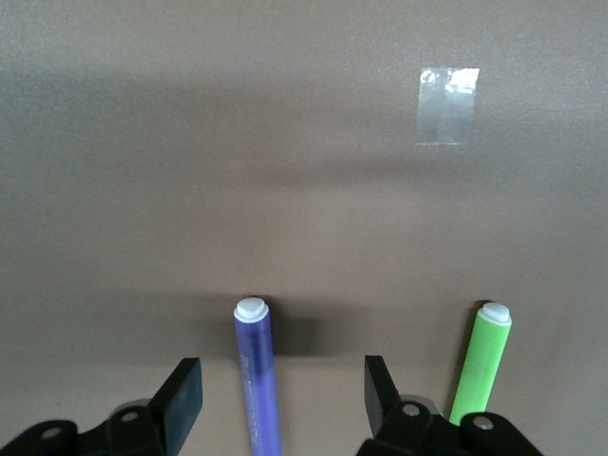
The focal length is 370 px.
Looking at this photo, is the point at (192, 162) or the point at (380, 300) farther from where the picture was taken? the point at (380, 300)
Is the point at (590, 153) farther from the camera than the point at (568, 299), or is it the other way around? the point at (568, 299)
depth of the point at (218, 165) roughly 14.8 cm
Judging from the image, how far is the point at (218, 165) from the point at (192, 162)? roughly 1.0 cm
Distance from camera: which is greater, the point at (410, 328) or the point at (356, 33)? the point at (410, 328)
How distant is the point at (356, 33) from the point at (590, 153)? roughly 11.7 cm
